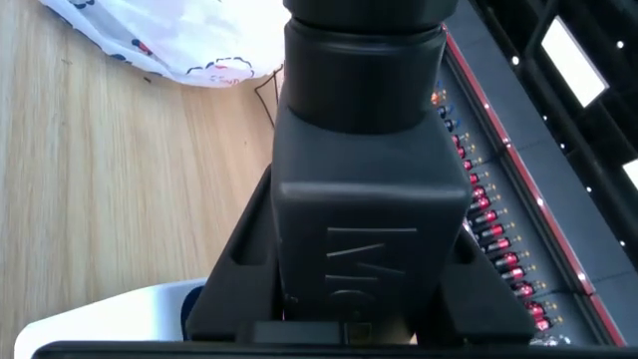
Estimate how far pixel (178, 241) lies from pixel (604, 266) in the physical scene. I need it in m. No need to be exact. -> Estimated: 2.04 meters.
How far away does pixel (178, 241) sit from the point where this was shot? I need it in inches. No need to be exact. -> Around 7 inches.
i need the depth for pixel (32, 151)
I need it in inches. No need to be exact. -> 5 inches or so.
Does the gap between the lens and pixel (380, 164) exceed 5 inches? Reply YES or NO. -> NO
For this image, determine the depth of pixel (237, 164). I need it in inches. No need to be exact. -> Estimated at 11 inches.
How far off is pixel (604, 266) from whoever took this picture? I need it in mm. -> The depth is 1566 millimeters.
